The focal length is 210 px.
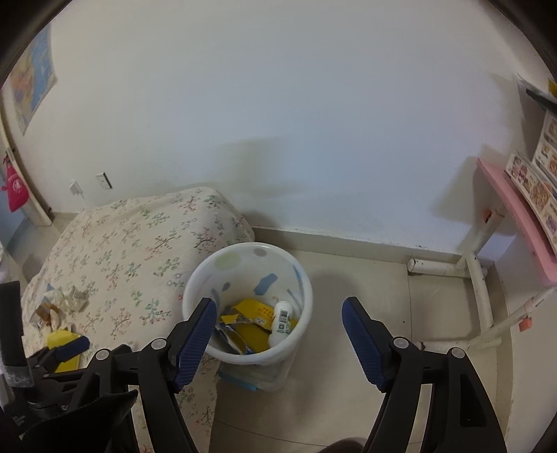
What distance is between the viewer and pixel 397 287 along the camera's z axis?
588 mm

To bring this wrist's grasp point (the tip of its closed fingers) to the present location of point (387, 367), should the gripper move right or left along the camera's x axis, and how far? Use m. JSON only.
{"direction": "right", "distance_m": 0.041}

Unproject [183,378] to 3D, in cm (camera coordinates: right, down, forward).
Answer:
(-3.8, 5.3, 6.7)

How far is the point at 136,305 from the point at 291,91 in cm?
48.7

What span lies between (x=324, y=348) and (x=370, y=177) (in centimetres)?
44.2

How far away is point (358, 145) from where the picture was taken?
1.359 feet

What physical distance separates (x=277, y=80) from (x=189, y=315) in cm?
45.6

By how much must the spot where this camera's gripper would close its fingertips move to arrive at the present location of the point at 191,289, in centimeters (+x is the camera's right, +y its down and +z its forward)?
(-13.5, 3.0, 17.1)

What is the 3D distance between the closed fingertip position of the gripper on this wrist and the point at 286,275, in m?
0.23

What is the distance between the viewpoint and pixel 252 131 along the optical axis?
450mm

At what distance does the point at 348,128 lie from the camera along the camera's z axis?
391 millimetres

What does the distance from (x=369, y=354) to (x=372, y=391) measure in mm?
498

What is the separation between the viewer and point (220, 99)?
397 mm

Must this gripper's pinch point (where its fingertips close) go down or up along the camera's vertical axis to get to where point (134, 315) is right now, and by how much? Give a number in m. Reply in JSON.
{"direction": "down", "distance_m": 0.072}

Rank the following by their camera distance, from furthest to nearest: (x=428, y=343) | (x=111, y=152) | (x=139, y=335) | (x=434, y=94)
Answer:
(x=111, y=152), (x=428, y=343), (x=434, y=94), (x=139, y=335)

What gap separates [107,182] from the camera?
684 millimetres

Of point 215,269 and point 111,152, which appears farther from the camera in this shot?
point 111,152

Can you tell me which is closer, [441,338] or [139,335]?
[139,335]

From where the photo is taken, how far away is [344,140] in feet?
1.37

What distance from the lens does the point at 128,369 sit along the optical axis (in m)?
0.06

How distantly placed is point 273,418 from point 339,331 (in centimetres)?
28.8

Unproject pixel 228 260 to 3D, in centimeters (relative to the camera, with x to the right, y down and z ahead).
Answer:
(-8.5, 2.6, 35.1)

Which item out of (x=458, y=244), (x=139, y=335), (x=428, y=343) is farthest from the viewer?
(x=458, y=244)

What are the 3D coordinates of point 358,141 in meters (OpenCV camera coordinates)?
(0.171, -0.225, 0.408)

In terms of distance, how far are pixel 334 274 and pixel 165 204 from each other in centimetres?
50.8

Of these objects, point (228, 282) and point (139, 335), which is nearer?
point (139, 335)

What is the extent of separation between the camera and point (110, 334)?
241mm
